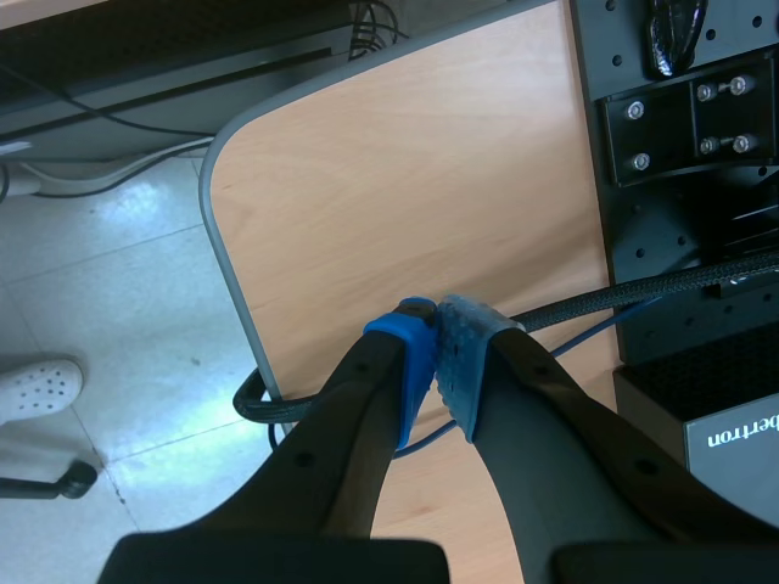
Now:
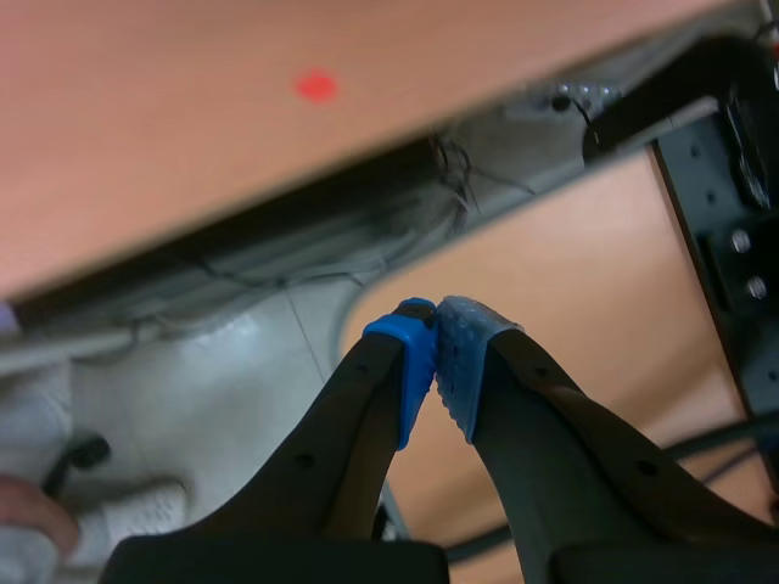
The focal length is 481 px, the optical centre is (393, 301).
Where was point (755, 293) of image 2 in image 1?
[638, 165]
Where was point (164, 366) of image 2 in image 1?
[48, 231]
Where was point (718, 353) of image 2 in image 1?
[597, 226]
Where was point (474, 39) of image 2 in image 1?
out of view
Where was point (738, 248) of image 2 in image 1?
[631, 115]
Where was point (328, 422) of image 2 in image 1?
on the gripper
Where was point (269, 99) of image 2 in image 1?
out of view
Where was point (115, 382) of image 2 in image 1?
out of view
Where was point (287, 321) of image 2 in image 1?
[191, 191]
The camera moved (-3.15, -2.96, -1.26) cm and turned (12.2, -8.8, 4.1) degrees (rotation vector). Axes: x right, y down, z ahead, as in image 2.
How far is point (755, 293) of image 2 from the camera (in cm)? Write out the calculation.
In image 1: (638, 165)
Lens distortion: small
With the camera's turn undone = (638, 165) rotated by (-12.2, 8.8, -4.1) degrees = (719, 243)
Parallax in y = 243 - 293 = -50 px
Pixels from centre = 243 - 301 = -58 px
Depth = (focal length * move down - pixels from centre * move ahead) / parallax = (481 * (-2.96) - (-58) * (-1.26)) / (-50) = (-1423.76 - 73.08) / (-50) = -1496.84 / (-50) = 29.9 cm
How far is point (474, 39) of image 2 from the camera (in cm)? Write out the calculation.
In image 1: out of view, so can't triangulate
Depth ~ 30.6 cm
